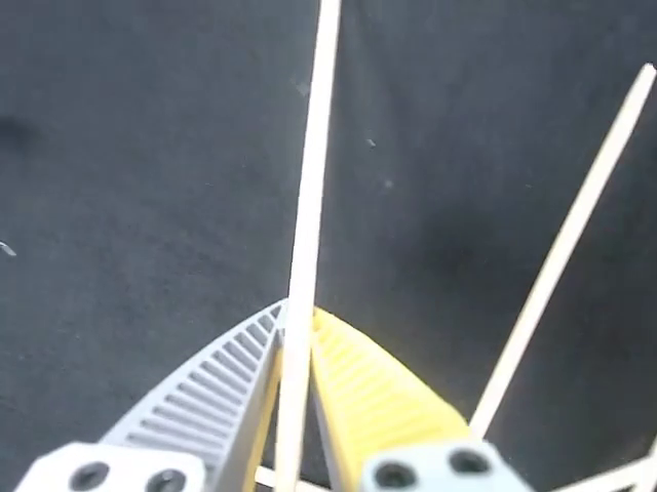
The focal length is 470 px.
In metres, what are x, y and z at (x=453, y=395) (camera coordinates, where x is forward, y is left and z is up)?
(0.193, -0.056, -0.064)

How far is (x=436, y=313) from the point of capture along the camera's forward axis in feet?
0.62

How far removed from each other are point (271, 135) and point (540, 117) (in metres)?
0.10

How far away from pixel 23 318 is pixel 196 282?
0.08 m

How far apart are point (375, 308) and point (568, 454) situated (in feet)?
0.32

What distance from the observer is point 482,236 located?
186mm

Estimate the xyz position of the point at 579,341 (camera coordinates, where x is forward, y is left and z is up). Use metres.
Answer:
(0.187, -0.104, -0.041)

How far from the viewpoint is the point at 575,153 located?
0.18 m

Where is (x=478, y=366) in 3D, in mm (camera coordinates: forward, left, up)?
(191, -66, -52)

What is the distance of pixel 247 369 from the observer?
0.10 metres

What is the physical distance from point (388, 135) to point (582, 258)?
90mm

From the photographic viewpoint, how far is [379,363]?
10.8 centimetres

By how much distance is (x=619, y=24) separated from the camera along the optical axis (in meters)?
0.18

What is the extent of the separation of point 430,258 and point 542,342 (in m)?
0.06

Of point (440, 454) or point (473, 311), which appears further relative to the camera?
point (473, 311)

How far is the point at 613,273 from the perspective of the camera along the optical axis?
18.4 cm

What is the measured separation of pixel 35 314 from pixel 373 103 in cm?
17.1

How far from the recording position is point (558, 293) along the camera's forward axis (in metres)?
0.19

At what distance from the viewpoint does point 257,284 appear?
0.20 meters
